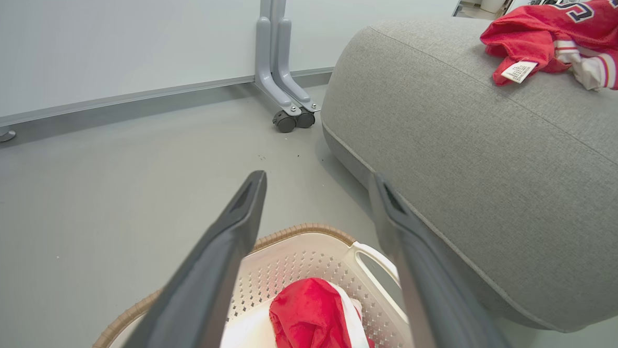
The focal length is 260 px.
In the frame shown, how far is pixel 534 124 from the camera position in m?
0.289

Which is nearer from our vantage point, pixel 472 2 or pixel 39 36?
pixel 39 36

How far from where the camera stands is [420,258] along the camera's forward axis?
0.070m

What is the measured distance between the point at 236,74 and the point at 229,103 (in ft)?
0.294

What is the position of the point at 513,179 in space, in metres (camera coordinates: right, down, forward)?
(0.249, 0.007, 0.301)

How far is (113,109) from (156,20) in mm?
270

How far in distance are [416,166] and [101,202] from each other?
558 mm

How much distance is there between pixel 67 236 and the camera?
40.6cm

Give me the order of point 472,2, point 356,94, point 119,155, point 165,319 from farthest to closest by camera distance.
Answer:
point 472,2 > point 119,155 > point 356,94 > point 165,319

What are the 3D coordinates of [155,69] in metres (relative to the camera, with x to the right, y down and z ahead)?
(-0.353, -0.241, 0.571)

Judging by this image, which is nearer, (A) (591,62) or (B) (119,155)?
(A) (591,62)

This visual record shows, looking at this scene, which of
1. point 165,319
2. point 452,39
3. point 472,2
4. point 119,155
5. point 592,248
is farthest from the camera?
point 472,2

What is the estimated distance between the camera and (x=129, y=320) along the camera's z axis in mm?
226

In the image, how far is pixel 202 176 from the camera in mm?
546

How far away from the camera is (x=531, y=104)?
297mm

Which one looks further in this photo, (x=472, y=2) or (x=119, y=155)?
(x=472, y=2)

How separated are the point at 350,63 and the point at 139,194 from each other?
47.1cm

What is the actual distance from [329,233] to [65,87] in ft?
1.946

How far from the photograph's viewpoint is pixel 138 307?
0.760ft

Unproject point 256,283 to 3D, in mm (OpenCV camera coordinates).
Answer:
(-70, 147, 346)

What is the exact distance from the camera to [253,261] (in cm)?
30.8

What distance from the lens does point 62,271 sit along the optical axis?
37.1 cm

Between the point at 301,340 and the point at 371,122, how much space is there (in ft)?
1.132
